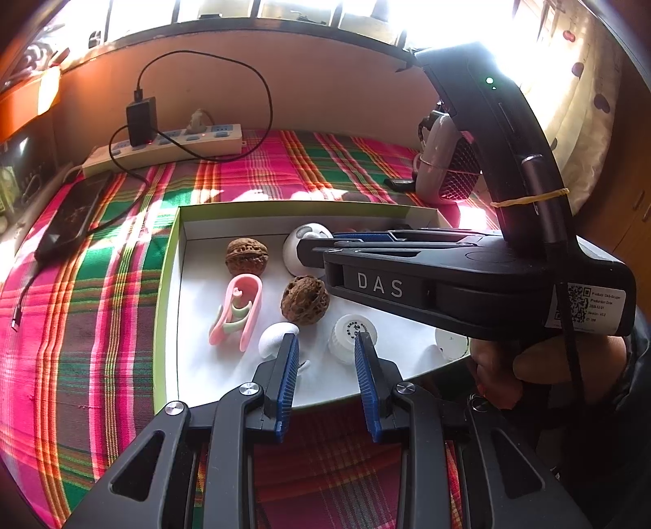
### Please tell me the depth of the spot at (x=243, y=182) as seen from the camera. In centimetres, please.
roughly 25.8 cm

### how much behind the spot at (x=412, y=315) is the spot at (x=247, y=274)
In centimetres, please.
roughly 8.1 cm

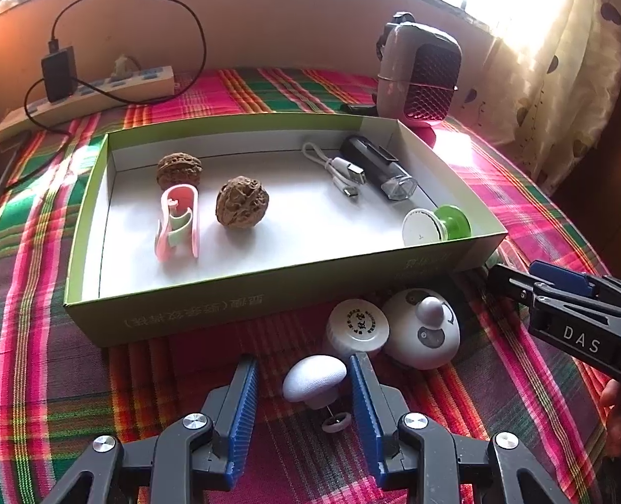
### Please tell me the depth of the spot at (x=53, y=292) as seen from the camera. In centimetres, please.
roughly 12.5 cm

### how much behind the spot at (x=456, y=308) is the spot at (x=369, y=227)
In centimetres, please.
roughly 3.2 cm

